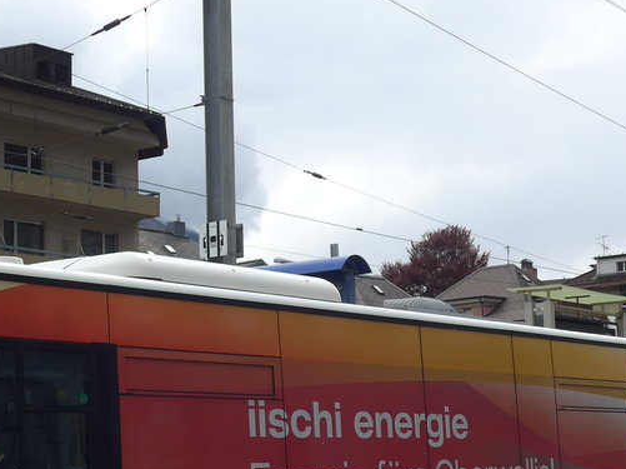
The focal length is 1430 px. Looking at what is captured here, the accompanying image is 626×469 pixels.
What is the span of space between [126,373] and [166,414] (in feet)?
1.53

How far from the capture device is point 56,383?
8.99 metres

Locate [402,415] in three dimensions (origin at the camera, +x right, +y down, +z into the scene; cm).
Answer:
(75, 151, 1201)

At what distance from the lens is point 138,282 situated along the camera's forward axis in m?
9.77

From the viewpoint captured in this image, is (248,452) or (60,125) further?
(60,125)

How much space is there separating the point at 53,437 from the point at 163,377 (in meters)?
1.13

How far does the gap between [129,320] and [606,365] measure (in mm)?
7052

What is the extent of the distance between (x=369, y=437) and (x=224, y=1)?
8369 millimetres

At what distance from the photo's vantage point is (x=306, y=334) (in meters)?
11.1

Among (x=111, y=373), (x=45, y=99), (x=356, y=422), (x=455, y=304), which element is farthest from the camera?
(x=455, y=304)

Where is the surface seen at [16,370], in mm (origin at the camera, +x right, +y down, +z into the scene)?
(-1829, 841, 8758)

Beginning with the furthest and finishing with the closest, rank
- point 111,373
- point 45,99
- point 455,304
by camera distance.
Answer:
point 455,304, point 45,99, point 111,373

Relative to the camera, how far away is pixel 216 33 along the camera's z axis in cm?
1834

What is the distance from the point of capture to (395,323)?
12212 millimetres

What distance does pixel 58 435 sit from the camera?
891cm

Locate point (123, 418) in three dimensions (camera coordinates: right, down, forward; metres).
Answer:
(-1.25, 1.21, 9.39)

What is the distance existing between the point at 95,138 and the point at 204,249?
3525cm

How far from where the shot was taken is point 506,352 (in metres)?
13.5

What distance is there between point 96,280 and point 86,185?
138 feet

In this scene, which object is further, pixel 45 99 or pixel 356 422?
pixel 45 99

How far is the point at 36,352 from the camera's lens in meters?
8.91

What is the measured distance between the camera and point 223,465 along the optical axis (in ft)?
33.2

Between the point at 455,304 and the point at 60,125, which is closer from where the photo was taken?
the point at 60,125
